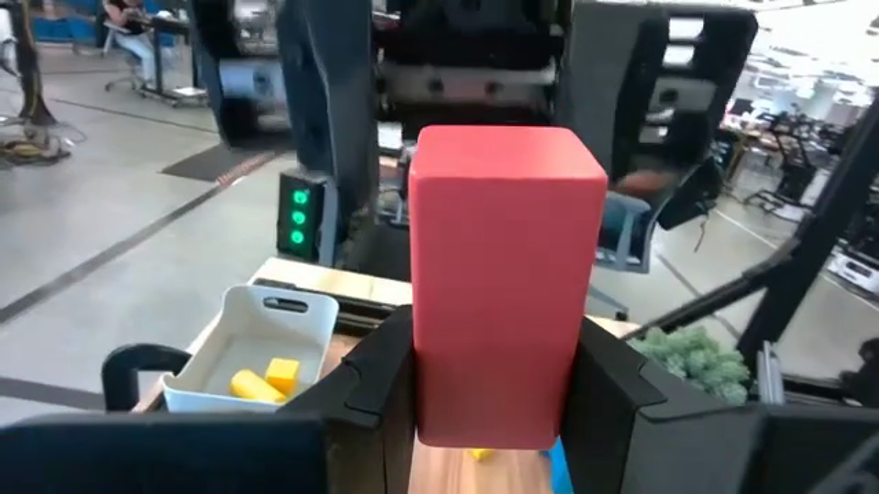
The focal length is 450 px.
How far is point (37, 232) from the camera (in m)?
2.285
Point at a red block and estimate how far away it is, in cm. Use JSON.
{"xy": [508, 183], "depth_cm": 7.2}
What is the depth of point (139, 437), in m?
0.035
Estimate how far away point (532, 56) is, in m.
0.144
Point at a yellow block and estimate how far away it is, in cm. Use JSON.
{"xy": [282, 372], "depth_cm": 50.4}
